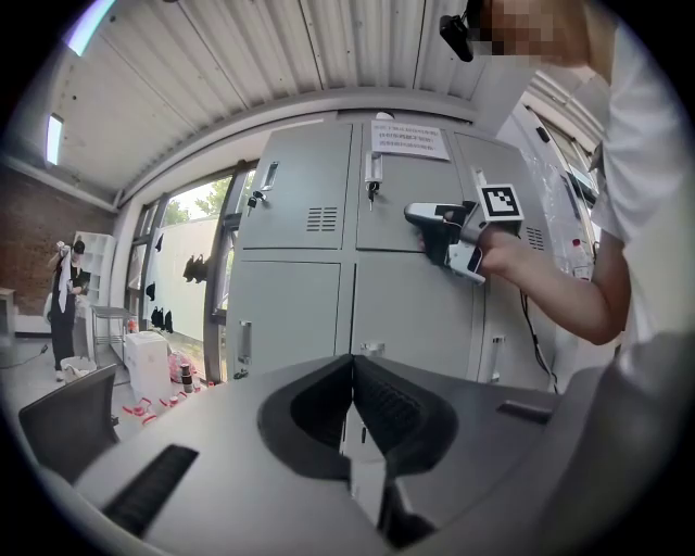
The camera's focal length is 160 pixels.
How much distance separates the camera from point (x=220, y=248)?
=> 117 centimetres
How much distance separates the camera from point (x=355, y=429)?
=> 29 centimetres
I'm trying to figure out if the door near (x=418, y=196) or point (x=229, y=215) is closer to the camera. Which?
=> the door near (x=418, y=196)
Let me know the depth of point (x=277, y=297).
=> 35 centimetres
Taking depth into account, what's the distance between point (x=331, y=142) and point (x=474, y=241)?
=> 45 centimetres
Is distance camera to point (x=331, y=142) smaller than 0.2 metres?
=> no
